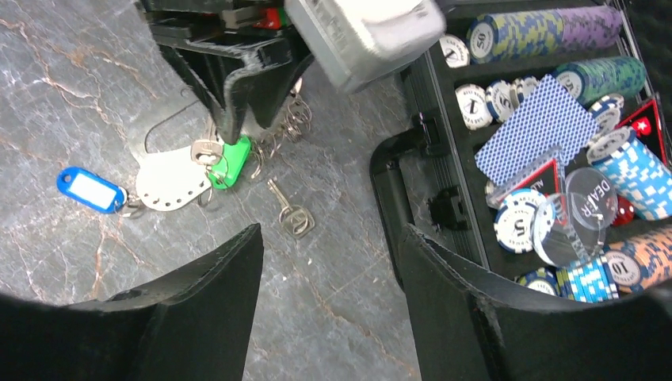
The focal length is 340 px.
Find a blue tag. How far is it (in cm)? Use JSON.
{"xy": [87, 188], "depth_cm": 25.0}
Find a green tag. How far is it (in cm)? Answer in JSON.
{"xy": [225, 171], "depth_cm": 26.6}
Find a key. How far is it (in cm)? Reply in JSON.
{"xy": [297, 221], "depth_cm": 28.0}
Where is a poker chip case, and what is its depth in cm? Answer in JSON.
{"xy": [440, 136], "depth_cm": 26.0}
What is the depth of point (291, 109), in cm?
29.4
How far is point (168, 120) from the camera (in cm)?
27.4
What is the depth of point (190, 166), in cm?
27.1
